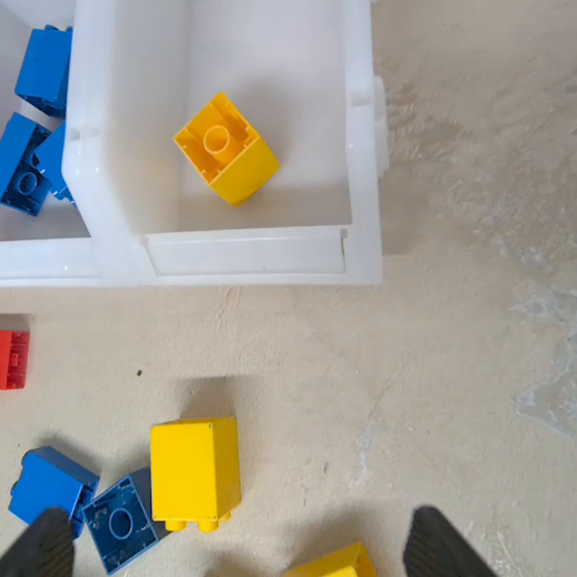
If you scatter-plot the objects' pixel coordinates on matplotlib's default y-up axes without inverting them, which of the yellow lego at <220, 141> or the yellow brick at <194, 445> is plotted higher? The yellow brick
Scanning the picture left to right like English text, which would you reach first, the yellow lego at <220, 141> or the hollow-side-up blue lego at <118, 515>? The hollow-side-up blue lego
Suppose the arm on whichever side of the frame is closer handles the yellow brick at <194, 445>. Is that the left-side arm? Yes
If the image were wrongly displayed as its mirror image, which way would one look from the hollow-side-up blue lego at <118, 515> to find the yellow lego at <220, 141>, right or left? Left
